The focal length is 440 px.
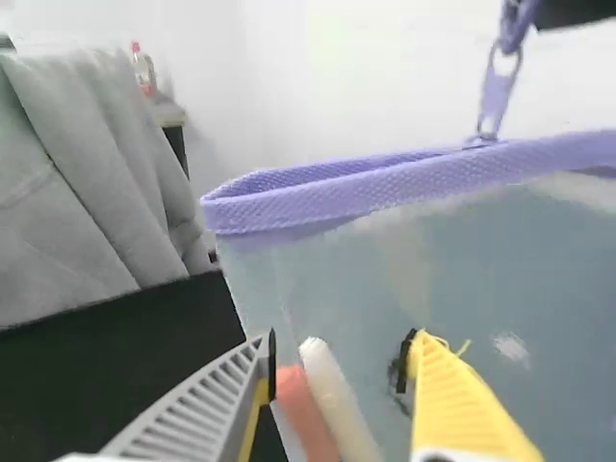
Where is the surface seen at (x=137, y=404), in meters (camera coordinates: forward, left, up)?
(0.374, 0.137, -0.152)

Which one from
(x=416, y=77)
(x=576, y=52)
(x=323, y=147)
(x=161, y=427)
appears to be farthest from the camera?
(x=323, y=147)

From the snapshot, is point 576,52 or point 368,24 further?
point 368,24

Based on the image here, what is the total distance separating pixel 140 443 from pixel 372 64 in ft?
3.635

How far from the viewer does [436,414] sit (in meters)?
0.112

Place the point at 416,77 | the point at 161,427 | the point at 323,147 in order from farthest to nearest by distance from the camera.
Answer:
1. the point at 323,147
2. the point at 416,77
3. the point at 161,427

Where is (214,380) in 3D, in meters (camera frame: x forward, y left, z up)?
(0.119, 0.023, -0.042)

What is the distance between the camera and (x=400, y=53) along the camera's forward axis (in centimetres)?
99.1

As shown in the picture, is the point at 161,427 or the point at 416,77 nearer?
the point at 161,427

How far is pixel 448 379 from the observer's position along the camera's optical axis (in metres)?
0.127

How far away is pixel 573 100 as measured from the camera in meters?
0.684

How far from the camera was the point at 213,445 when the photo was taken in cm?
9.6

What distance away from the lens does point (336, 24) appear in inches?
46.10

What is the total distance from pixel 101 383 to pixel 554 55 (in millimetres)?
770

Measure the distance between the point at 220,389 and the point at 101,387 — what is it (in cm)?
33.3

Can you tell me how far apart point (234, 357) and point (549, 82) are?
769 mm

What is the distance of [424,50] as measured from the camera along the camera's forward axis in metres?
0.926

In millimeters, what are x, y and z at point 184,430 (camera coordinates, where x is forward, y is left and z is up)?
(99, 26, -46)

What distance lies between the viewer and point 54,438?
1.146 feet

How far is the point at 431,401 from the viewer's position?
11.8 centimetres

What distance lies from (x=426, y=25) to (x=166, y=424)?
0.969m

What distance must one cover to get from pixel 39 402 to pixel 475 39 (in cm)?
85.9
